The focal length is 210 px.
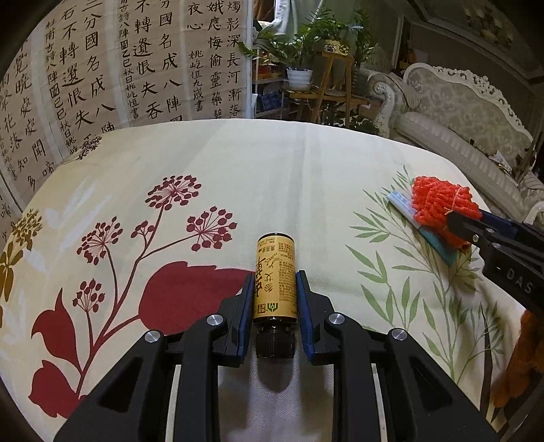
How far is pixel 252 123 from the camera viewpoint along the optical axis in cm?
29.8

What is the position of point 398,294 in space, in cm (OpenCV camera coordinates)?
(8.8, 4.8, 12.6)

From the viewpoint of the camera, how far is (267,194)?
186mm

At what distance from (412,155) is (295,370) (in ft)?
1.145

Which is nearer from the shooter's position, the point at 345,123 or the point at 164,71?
the point at 164,71

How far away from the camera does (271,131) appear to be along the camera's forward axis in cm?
28.1

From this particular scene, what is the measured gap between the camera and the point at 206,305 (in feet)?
0.383

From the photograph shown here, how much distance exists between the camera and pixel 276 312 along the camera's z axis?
0.093 metres

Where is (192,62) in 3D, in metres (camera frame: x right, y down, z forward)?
(-0.352, -0.714, 0.628)

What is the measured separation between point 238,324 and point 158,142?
11.55 inches

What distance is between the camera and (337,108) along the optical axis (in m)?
1.174

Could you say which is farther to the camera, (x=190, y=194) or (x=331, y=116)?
(x=331, y=116)

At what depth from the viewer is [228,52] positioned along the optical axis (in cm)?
69.3

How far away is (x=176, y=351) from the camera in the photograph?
2.45 inches

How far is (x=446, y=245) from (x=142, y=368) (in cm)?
23.1

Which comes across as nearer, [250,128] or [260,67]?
[250,128]

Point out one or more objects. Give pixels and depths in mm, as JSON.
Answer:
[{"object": "white packet", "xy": [401, 205], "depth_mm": 176}, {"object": "small yellow-labelled bottle", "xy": [275, 277], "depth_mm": 106}, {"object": "floral tablecloth", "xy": [238, 170], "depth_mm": 210}]

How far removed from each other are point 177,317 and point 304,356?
78 millimetres
